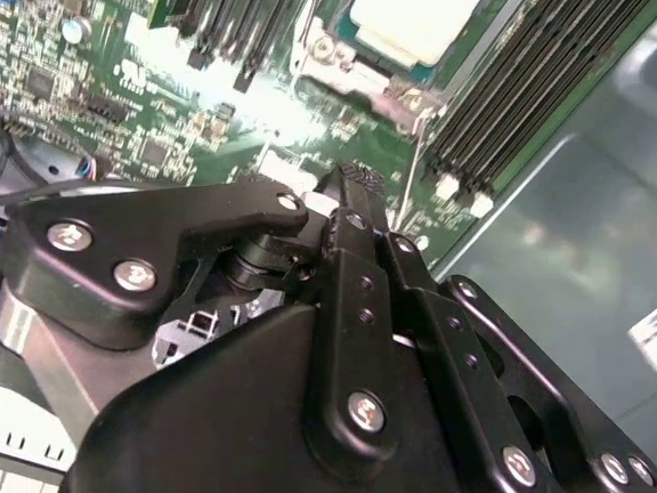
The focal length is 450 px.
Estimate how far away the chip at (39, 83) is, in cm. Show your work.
Physical size ≈ 1.3 cm
Edges: (26, 79), (53, 88)
Size in pixels = √((53 − 26)² + (88 − 79)²) = 28 px
Depth = focal length × physical size ÷ size in pixels = 450 × 1.3 ÷ 28 = 20.9 cm
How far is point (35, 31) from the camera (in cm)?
19.5
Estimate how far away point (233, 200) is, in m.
0.104
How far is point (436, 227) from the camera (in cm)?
24.4
